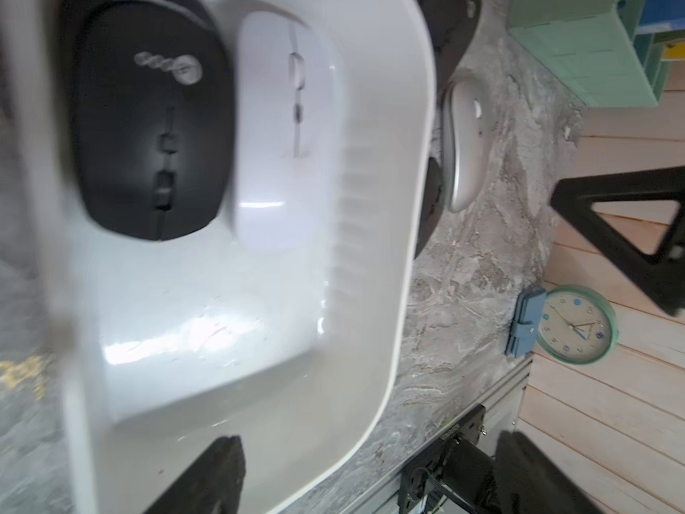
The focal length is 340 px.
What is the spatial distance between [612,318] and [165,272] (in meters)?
0.631

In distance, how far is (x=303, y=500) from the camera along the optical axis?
1.000ft

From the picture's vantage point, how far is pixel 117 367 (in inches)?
6.93

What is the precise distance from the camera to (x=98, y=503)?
0.127 metres

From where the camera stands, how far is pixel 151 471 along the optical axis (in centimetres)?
19.3

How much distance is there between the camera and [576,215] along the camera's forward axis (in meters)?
0.176

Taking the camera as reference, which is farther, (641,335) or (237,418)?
(641,335)

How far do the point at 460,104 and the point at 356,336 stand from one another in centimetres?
19.5

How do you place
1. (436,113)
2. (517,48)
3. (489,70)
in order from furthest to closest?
1. (517,48)
2. (489,70)
3. (436,113)

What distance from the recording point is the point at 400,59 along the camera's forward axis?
0.173 meters

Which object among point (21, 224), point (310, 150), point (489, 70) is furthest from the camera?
point (489, 70)

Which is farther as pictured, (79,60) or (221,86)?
(221,86)

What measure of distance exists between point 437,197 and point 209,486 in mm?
242

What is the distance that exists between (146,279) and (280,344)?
9.4 cm

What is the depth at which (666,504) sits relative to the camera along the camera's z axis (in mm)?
551

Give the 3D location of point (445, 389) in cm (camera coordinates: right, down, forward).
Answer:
(13.4, 15.9, 43.5)

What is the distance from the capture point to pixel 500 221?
1.358 feet

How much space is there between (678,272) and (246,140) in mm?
204

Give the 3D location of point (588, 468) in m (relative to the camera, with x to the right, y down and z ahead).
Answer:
(0.480, 0.385, 0.637)

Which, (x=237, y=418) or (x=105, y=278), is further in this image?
(x=237, y=418)

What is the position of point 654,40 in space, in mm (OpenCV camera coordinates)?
(367, -239, 370)

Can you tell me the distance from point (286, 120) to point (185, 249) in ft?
0.259

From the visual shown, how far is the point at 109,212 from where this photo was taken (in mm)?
135
